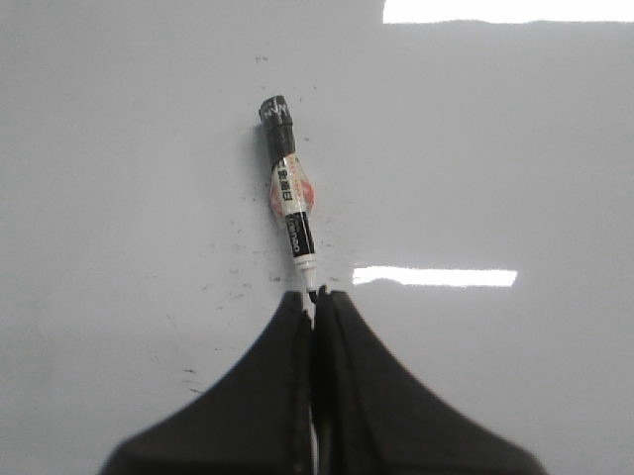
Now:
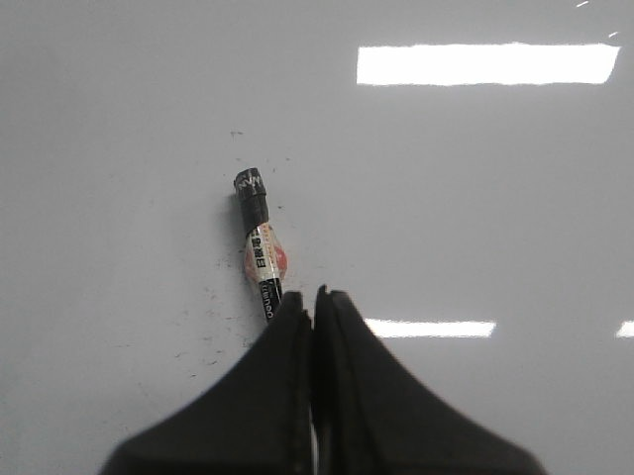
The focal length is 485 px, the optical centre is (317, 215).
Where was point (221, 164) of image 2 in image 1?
[245, 93]
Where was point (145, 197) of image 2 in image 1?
[167, 127]
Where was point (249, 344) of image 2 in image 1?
[275, 278]
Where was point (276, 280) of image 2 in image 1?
[303, 214]
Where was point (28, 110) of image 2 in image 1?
[44, 34]
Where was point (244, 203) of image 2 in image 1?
[269, 133]
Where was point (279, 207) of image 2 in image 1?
[306, 138]
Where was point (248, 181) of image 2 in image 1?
[274, 109]
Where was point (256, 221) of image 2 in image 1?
[282, 152]
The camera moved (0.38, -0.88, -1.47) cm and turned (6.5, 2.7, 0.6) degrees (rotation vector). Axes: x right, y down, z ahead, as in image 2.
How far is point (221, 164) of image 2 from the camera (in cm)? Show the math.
Same point in image 1: (245, 93)
Lens distortion: small
With the camera's turn undone = (245, 93) rotated by (-6.5, -2.7, -0.6) degrees = (222, 150)
Shift in y = 150 - 164 = -14 px
Pixels from centre = 150 - 215 = -65 px
Depth = (focal length × move down - pixels from centre × move ahead) / shift = (485 × (-0.88) - (-65) × (-1.47)) / (-14) = (-426.8 - 95.55) / (-14) = -522.35 / (-14) = 37.3 cm
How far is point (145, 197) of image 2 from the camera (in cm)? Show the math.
Same point in image 1: (167, 127)
Lens distortion: small
With the camera's turn undone = (167, 127) rotated by (-6.5, -2.7, -0.6) degrees = (143, 184)
Shift in y = 184 - 197 = -13 px
Pixels from centre = 184 - 215 = -31 px
Depth = (focal length × move down - pixels from centre × move ahead) / shift = (485 × (-0.88) - (-31) × (-1.47)) / (-13) = (-426.8 - 45.57) / (-13) = -472.37 / (-13) = 36.3 cm
